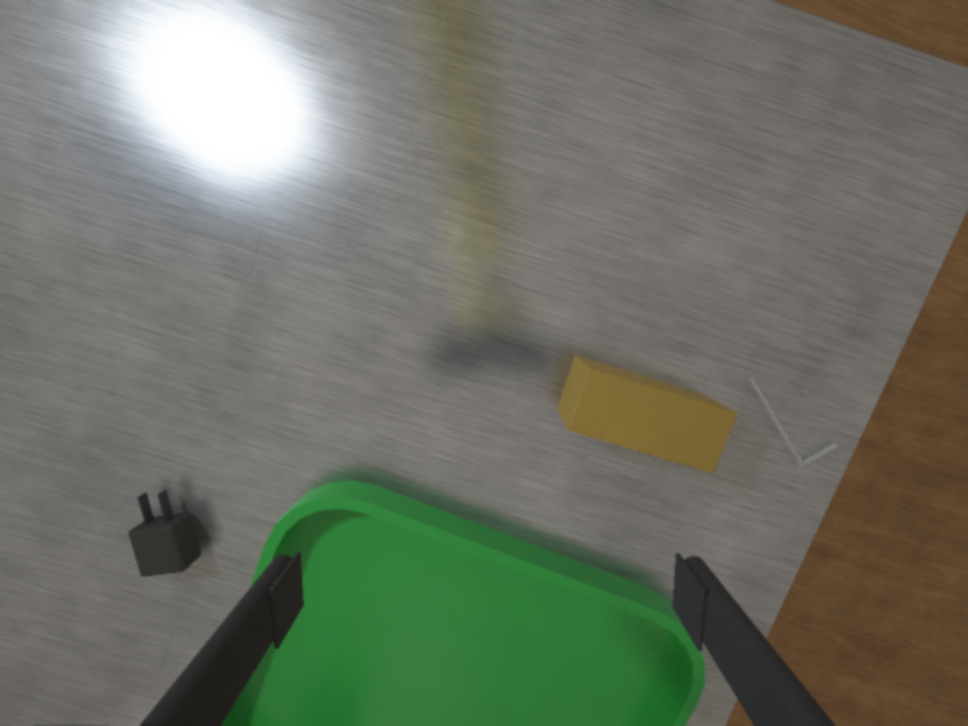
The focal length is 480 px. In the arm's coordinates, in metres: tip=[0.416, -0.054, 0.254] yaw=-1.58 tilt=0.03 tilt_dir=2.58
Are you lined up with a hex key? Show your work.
Hex key: at (782, 431)
Going straight down, the gripper lands at: (491, 416)
Error right in the picture ~ 0.174 m
Error up in the picture ~ -0.008 m
Picture right, in the arm's axes = (cos(yaw), sin(yaw)) = (cos(-1.58), sin(-1.58)) = (-0.009, -1.000)
Picture up, in the arm's axes = (-sin(yaw), cos(yaw)) = (1.000, -0.009)
Move = error right * picture right + error up * picture up = 0.174 * (-0.009, -1.000) + (-0.008) * (1.000, -0.009) = (-0.010, -0.174) m
New position = tip + move = (0.416, -0.054) + (-0.010, -0.174) = (0.406, -0.228) m
Length of the move = sqrt((-0.010)**2 + (-0.174)**2) = 0.174 m
Lined up (within 0.02 m)? 0.174 >= 0.02, so no
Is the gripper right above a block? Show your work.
Block: at (645, 415)
Going straight down, the gripper lands at: (491, 416)
Error right in the picture ~ 0.079 m
Error up in the picture ~ 0.013 m
Picture right, in the arm's axes = (cos(yaw), sin(yaw)) = (cos(-1.58), sin(-1.58)) = (-0.009, -1.000)
Picture up, in the arm's axes = (-sin(yaw), cos(yaw)) = (1.000, -0.009)
Move = error right * picture right + error up * picture up = 0.079 * (-0.009, -1.000) + 0.013 * (1.000, -0.009) = (0.012, -0.079) m
New position = tip + move = (0.416, -0.054) + (0.012, -0.079) = (0.428, -0.133) m
Length of the move = sqrt(0.012**2 + (-0.079)**2) = 0.080 m
Lined up (within 0.02 m)? 0.080 >= 0.02, so no
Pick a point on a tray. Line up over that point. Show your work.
Tray: at (459, 628)
Going straight down, the gripper lands at: (491, 416)
Error right in the picture ~ -0.021 m
Error up in the picture ~ -0.142 m
Picture right, in the arm's axes = (cos(yaw), sin(yaw)) = (cos(-1.58), sin(-1.58)) = (-0.009, -1.000)
Picture up, in the arm's axes = (-sin(yaw), cos(yaw)) = (1.000, -0.009)
Move = error right * picture right + error up * picture up = -0.021 * (-0.009, -1.000) + (-0.142) * (1.000, -0.009) = (-0.142, 0.022) m
New position = tip + move = (0.416, -0.054) + (-0.142, 0.022) = (0.274, -0.032) m
Length of the move = sqrt((-0.142)**2 + 0.022**2) = 0.144 m
Lined up already (within 0.02 m)? 0.144 >= 0.02, so no
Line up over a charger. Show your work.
Charger: at (164, 539)
Going straight down, the gripper lands at: (491, 416)
Error right in the picture ~ -0.196 m
Error up in the picture ~ -0.071 m
Picture right, in the arm's axes = (cos(yaw), sin(yaw)) = (cos(-1.58), sin(-1.58)) = (-0.009, -1.000)
Picture up, in the arm's axes = (-sin(yaw), cos(yaw)) = (1.000, -0.009)
Move = error right * picture right + error up * picture up = -0.196 * (-0.009, -1.000) + (-0.071) * (1.000, -0.009) = (-0.069, 0.197) m
New position = tip + move = (0.416, -0.054) + (-0.069, 0.197) = (0.347, 0.143) m
Length of the move = sqrt((-0.069)**2 + 0.197**2) = 0.209 m
Lined up already (within 0.02 m)? 0.209 >= 0.02, so no
